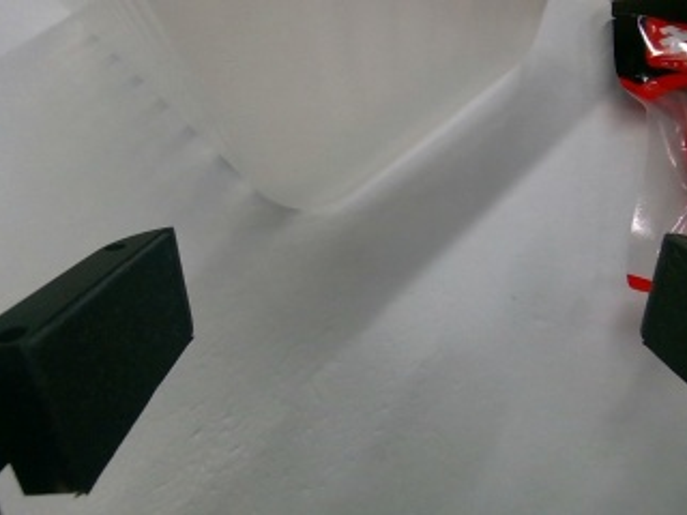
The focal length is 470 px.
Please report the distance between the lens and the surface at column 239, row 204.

173 millimetres

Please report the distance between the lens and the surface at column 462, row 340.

133 millimetres

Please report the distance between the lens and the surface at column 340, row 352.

138 millimetres

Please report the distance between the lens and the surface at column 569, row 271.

138 millimetres

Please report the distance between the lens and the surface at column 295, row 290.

151 millimetres

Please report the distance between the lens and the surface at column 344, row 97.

126 millimetres

